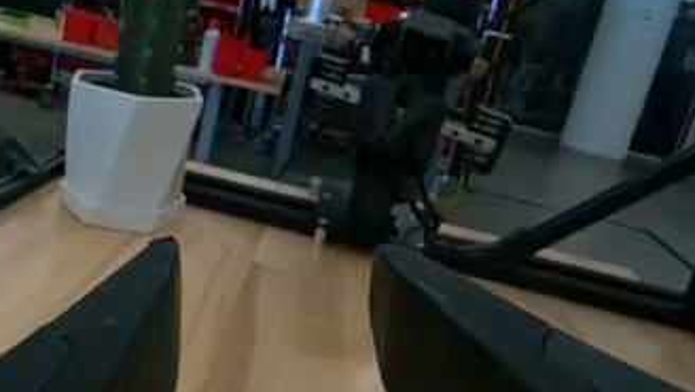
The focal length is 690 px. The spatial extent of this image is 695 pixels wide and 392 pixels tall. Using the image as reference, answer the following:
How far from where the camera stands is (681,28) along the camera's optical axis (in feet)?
18.826

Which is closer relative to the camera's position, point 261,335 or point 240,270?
point 261,335

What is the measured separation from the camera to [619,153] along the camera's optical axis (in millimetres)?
5872

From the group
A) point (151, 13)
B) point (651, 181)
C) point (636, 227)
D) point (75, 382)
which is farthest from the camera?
point (636, 227)

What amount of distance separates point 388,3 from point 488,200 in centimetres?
137.8

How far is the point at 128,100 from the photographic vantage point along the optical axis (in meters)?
0.617

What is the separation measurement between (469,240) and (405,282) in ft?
2.548

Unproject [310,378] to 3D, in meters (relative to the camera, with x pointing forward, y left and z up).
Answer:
(0.505, 0.029, -0.131)

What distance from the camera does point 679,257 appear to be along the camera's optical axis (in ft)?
12.601

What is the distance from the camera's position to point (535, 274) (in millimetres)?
831

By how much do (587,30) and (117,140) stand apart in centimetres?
571.9

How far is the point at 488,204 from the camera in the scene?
14.112 ft

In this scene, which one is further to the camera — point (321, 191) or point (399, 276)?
point (321, 191)

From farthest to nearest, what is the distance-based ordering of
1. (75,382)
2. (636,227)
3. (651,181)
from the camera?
1. (636,227)
2. (651,181)
3. (75,382)

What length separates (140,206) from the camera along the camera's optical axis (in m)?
0.674

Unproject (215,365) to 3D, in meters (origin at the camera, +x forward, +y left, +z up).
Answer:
(0.482, 0.095, -0.119)

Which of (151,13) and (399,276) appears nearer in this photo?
(399,276)

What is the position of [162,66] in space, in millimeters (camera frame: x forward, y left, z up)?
(647, 182, 126)

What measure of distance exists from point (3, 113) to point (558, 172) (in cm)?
392.5

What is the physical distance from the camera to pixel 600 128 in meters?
5.854

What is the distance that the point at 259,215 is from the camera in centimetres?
81.2

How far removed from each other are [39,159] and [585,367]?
787 mm

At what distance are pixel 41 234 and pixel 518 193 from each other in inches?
167.22
